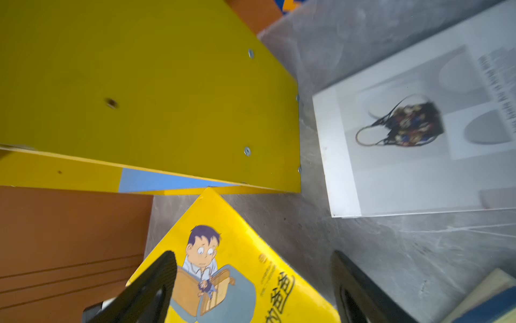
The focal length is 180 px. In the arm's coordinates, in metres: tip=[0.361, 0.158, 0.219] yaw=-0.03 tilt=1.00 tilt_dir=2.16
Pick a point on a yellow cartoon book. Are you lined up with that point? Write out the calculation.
Yellow cartoon book: pixel (235, 284)
Spot straight below the gripper: (352, 231)
Offset right in the image ≈ -0.086 m
Offset up in the image ≈ -0.045 m
Image right, in the arm's axes = (cos(yaw), sin(yaw)) = (cos(-0.03), sin(-0.03)) = (1.000, -0.030)
Image up, in the arm's axes = (-sin(yaw), cos(yaw)) = (0.030, 1.000)
Move = offset right · image right + offset up · image up = -0.086 · (1.000, -0.030) + (-0.045) · (0.030, 1.000) = (-0.087, -0.042) m
Goal = tip + move = (0.361, 0.158) + (-0.087, -0.042) = (0.274, 0.116) m
Length of the move = √((-0.087)² + (-0.042)²) = 0.097 m
Lined up (within 0.02 m)? 0.097 ≥ 0.02, so no
